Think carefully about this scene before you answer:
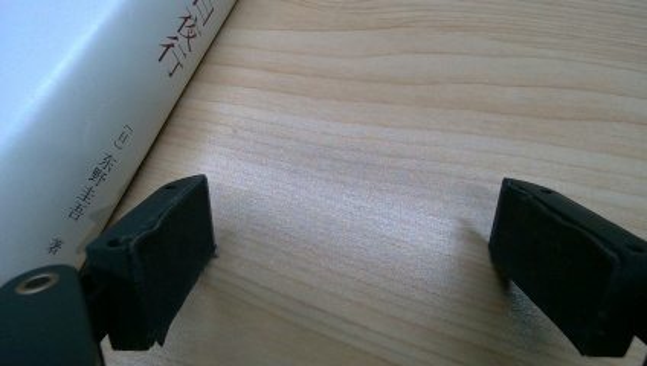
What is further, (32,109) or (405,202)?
(405,202)

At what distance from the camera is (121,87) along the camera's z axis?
92mm

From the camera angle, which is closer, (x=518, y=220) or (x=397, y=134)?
(x=518, y=220)

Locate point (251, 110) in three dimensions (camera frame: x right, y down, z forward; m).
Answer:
(-0.027, -0.027, 0.123)

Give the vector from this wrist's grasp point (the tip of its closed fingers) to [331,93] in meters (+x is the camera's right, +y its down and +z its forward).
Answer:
(-0.005, -0.040, 0.014)

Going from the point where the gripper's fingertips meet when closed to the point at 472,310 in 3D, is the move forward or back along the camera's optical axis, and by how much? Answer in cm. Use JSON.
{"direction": "back", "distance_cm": 2.0}

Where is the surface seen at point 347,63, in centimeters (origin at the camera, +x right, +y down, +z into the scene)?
(1.0, -4.8, 13.4)

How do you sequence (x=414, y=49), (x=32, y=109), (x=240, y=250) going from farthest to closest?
(x=414, y=49) → (x=240, y=250) → (x=32, y=109)

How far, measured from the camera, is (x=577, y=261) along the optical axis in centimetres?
6.3

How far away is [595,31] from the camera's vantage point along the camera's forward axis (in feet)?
0.47

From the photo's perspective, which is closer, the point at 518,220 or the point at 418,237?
the point at 518,220

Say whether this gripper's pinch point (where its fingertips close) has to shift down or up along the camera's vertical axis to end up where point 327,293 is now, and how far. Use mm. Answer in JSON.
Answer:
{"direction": "down", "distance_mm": 25}

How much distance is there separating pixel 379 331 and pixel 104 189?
0.09 meters

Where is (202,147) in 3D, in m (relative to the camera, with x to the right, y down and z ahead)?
(-0.042, -0.012, 0.116)

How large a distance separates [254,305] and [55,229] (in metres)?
0.05

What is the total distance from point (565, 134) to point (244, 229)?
11.7 centimetres

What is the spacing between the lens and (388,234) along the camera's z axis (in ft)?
0.34

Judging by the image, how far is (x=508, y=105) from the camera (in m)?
0.12

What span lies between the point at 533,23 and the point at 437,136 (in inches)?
3.13

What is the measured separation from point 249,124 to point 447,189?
72mm

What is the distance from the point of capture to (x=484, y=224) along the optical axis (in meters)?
0.10

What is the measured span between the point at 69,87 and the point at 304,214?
0.229 feet

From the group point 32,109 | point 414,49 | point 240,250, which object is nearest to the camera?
point 32,109

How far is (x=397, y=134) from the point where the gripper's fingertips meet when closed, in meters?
0.03

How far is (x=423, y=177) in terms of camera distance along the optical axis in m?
0.11

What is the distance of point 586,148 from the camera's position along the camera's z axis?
116 mm

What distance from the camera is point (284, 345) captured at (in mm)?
88
